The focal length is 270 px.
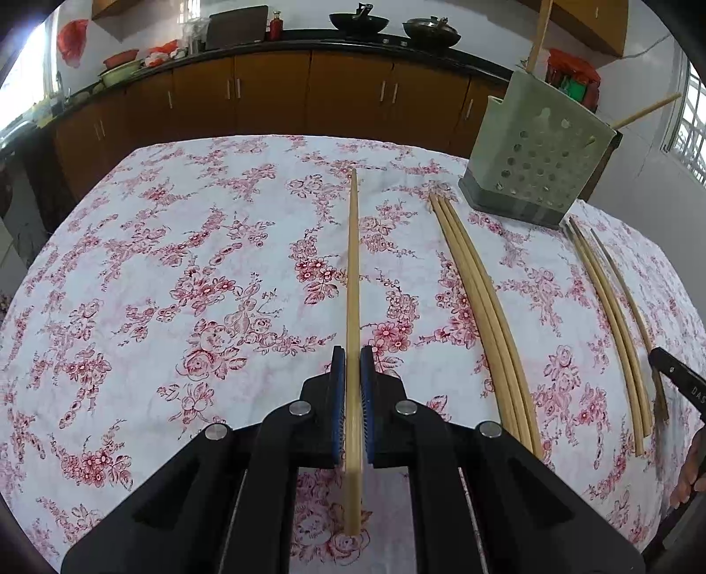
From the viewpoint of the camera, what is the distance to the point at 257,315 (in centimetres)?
14.2

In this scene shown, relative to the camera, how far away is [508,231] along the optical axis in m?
0.23

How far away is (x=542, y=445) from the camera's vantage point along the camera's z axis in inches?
4.11

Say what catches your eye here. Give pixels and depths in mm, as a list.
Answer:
- flowered cloth (185,274): 152 mm
- green perforated holder (536,155): 183 mm

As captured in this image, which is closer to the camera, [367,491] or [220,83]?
[367,491]

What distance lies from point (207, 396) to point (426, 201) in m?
0.23

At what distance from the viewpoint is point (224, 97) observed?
1019 millimetres

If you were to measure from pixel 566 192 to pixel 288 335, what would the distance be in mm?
297

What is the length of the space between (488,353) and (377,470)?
8.9cm

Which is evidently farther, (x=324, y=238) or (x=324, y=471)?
(x=324, y=238)

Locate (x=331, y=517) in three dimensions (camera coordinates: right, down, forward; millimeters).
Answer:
(-9, 96, 83)

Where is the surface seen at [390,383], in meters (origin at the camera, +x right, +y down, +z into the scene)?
(0.014, 0.035, 0.093)

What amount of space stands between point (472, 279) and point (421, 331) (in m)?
0.06

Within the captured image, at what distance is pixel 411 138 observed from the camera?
48.47 inches

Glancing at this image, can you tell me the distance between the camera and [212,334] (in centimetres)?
13.0

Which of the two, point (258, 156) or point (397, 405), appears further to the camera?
point (258, 156)

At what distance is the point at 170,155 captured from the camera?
26.5 centimetres

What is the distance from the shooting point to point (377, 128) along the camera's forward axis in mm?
1199
